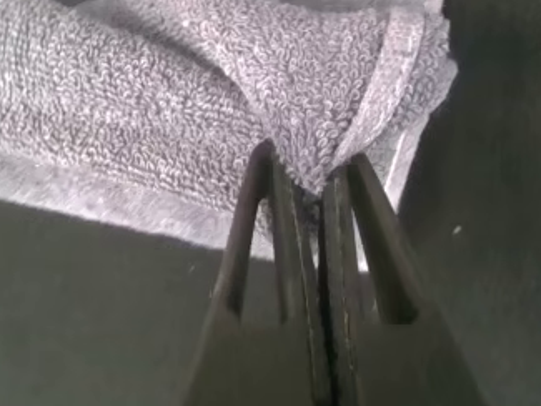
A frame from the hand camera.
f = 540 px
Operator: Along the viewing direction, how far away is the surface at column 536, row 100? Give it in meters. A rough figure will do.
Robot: Around 0.19 m
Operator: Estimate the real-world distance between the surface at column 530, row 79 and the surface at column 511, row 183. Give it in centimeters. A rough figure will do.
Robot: Around 4 cm
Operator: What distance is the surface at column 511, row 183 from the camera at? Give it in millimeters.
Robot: Around 203 mm
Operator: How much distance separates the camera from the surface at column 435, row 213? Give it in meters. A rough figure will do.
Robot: Around 0.21 m
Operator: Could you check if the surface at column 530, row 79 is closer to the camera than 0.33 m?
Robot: Yes
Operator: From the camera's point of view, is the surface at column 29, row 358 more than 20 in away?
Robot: No
